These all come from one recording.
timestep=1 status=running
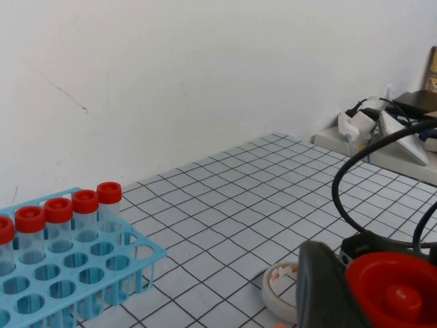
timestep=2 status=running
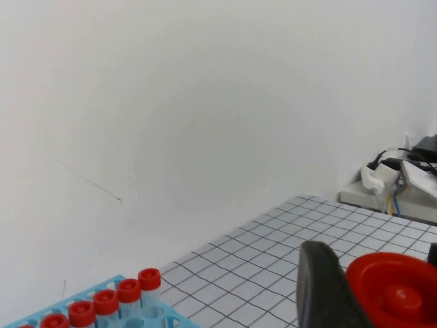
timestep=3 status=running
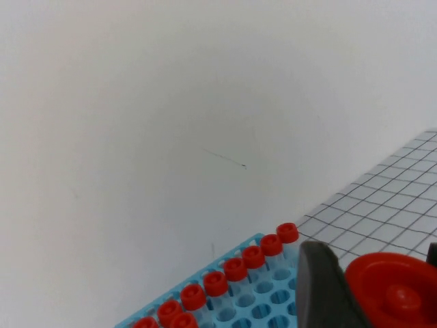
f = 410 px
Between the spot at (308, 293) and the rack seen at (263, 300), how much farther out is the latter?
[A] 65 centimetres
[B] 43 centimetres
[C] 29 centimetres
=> B
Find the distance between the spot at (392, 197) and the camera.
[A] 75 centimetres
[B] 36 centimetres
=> A
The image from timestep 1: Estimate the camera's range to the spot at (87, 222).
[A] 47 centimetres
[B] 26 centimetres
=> A
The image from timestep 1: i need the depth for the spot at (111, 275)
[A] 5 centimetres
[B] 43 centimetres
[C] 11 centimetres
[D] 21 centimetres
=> B
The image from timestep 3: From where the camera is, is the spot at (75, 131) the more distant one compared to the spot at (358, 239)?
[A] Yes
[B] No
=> B
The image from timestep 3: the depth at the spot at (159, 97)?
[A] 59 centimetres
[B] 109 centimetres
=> A
